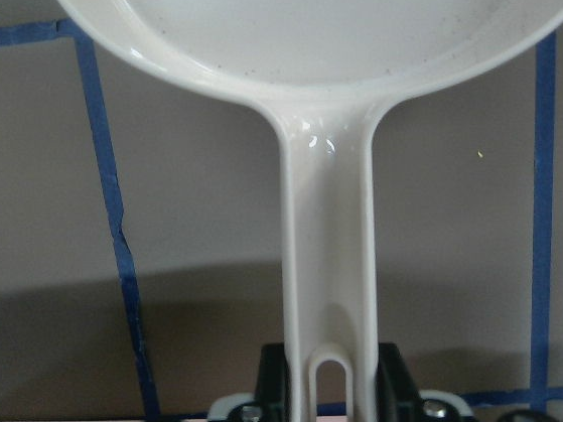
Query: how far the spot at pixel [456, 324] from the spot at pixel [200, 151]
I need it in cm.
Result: 17.4 cm or so.
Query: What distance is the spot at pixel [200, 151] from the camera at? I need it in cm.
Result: Around 25.6 cm.
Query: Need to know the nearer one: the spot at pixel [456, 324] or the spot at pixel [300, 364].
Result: The spot at pixel [300, 364] is nearer.
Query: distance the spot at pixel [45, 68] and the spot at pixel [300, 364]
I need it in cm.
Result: It comes to 20.8 cm.
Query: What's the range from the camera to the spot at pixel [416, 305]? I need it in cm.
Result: Roughly 26.4 cm from the viewpoint.
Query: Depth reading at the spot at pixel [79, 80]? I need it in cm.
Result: 25.2 cm, roughly.
